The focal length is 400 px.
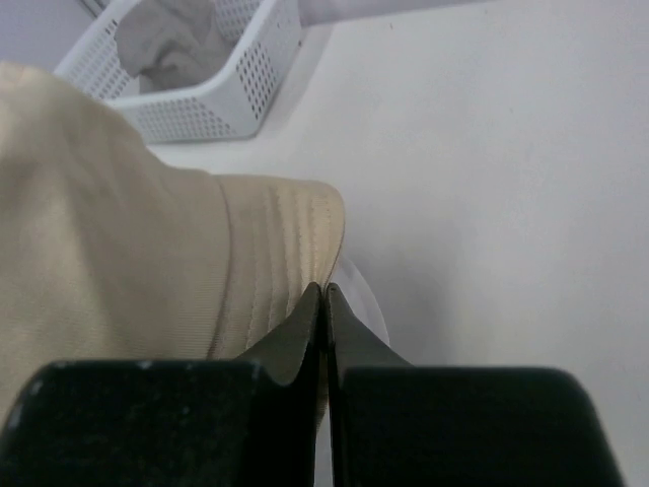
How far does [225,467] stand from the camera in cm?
3.0

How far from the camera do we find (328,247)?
15.9 centimetres

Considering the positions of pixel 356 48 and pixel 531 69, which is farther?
pixel 356 48

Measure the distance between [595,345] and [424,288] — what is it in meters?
0.115

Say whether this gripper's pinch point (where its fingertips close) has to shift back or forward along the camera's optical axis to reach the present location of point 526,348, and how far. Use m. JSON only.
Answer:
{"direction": "forward", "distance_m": 0.110}

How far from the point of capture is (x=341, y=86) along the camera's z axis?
18.43 inches

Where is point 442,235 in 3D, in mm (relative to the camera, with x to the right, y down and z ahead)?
(92, -8, 323)

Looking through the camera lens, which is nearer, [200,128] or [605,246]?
[605,246]

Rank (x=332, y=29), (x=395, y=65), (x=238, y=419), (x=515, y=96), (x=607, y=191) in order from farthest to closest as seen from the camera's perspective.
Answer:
1. (x=332, y=29)
2. (x=395, y=65)
3. (x=515, y=96)
4. (x=607, y=191)
5. (x=238, y=419)

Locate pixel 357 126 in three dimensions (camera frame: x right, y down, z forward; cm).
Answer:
(3.0, -12.8, 42.4)

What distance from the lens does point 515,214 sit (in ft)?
1.014

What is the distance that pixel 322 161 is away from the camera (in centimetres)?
41.6

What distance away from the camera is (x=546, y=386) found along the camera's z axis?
1.33 inches

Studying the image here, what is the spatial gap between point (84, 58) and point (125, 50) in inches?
6.06

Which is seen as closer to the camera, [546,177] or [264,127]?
[546,177]

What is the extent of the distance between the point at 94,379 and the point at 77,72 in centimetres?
68.7

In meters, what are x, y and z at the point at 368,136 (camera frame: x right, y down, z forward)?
(0.041, -0.113, 0.410)

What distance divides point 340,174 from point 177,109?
193mm

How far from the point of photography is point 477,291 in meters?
0.290

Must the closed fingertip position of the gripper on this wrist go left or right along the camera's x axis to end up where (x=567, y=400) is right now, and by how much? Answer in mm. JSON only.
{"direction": "right", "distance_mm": 21}

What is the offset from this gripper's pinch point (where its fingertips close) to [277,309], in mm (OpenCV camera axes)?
(-19, 9, 9)

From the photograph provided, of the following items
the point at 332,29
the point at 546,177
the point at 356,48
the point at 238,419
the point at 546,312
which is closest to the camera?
the point at 238,419

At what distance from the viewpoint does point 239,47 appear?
1.285ft

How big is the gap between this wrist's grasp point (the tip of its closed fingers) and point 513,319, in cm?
18.0

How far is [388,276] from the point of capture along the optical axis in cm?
32.2

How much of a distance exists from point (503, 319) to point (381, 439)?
27.2 cm
